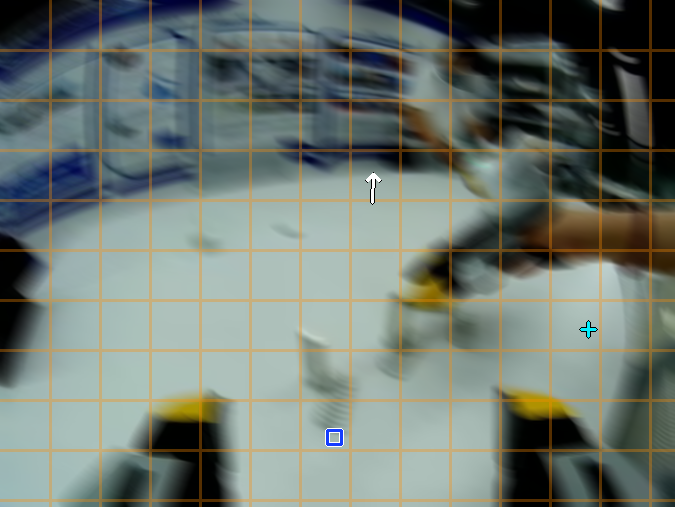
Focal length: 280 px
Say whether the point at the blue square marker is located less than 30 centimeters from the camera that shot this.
yep
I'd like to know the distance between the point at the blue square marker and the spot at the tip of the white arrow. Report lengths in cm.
116.9 centimeters
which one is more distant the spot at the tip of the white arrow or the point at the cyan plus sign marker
the spot at the tip of the white arrow
